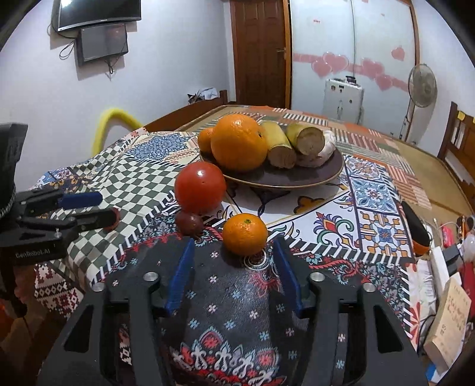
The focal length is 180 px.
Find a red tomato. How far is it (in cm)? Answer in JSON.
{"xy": [199, 187], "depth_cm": 15.2}
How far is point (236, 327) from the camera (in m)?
0.096
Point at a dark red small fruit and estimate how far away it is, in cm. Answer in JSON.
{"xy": [189, 223], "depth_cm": 15.2}
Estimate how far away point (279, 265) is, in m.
0.099
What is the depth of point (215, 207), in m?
0.168
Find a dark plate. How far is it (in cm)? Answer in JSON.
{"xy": [297, 178], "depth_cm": 19.8}
